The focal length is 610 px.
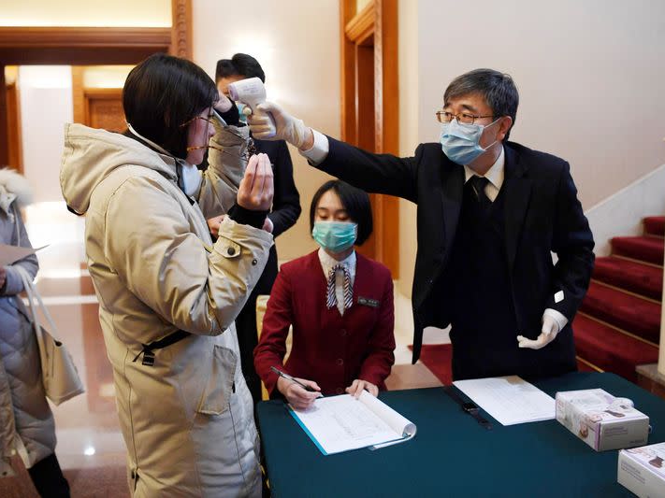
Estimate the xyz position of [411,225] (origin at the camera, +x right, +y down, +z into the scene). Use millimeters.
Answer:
(599, -178, 4670)

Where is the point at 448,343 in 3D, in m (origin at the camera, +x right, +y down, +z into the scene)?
(0.85, 0.70, 4.51)

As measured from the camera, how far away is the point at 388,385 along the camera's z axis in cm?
394

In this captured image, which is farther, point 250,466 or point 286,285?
point 286,285

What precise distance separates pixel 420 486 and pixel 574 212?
99 centimetres

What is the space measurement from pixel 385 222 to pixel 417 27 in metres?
1.55

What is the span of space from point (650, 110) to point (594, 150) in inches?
22.4

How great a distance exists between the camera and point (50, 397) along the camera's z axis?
238 cm

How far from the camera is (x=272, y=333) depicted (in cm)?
206

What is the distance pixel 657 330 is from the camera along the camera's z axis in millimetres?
3646

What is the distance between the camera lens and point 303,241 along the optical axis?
20.3ft

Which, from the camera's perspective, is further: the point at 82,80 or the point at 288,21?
the point at 82,80

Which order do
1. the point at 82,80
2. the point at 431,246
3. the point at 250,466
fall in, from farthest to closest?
1. the point at 82,80
2. the point at 431,246
3. the point at 250,466

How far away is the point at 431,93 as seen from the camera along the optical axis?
14.1 feet

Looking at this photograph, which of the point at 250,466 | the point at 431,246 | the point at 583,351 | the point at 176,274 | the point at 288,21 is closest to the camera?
the point at 176,274

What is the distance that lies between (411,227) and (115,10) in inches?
150

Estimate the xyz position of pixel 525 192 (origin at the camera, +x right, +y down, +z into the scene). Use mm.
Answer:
(562, -164, 1784)

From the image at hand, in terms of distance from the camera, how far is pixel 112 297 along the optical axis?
131 cm

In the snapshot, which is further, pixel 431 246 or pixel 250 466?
pixel 431 246

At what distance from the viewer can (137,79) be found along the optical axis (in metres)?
1.31

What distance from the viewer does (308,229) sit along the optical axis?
5970 mm

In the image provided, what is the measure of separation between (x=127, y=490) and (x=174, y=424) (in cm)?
153

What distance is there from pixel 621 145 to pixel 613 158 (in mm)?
124
